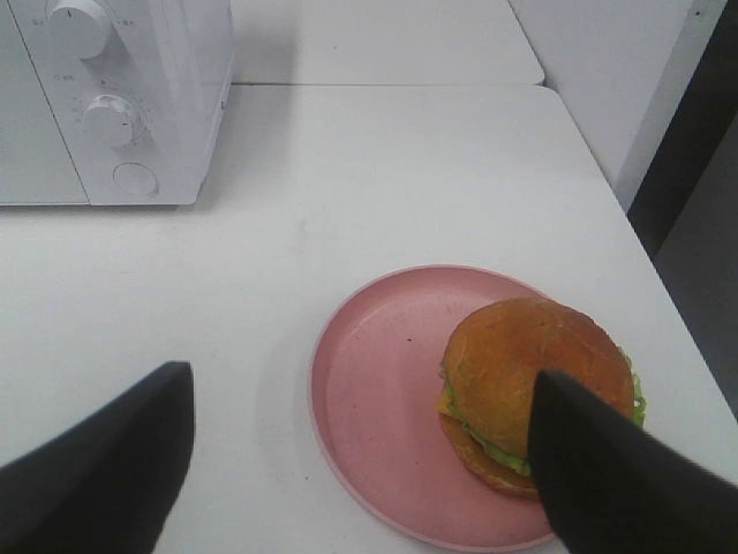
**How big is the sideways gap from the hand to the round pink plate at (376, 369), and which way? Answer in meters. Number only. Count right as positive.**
0.011

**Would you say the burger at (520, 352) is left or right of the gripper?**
right

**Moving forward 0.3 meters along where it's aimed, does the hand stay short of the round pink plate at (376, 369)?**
No

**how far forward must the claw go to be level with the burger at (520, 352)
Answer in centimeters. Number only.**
16.5

